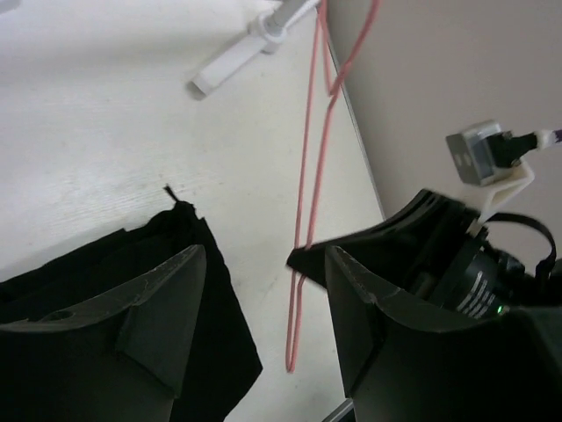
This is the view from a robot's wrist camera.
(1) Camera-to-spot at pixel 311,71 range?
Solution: 63.3cm
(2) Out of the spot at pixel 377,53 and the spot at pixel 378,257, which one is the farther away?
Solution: the spot at pixel 377,53
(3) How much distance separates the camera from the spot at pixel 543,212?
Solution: 51.9cm
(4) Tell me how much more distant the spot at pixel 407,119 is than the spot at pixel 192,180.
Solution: 17.3cm
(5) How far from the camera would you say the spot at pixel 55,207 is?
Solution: 37.3cm
